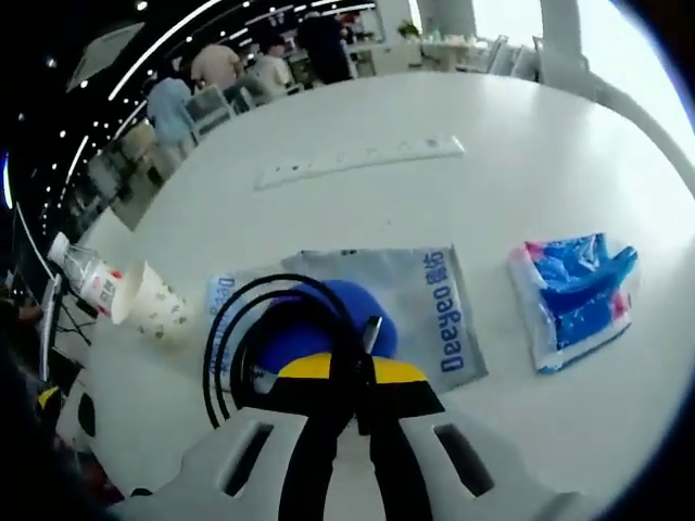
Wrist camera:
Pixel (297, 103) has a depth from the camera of 22.2 in.
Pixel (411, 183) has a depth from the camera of 9.3 in.
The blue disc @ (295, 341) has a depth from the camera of 5.9 in.
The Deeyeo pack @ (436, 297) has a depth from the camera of 5.8 in.
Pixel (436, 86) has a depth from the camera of 18.0 in.
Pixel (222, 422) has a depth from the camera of 5.1 in.
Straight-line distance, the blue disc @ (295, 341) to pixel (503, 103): 23.3 in.
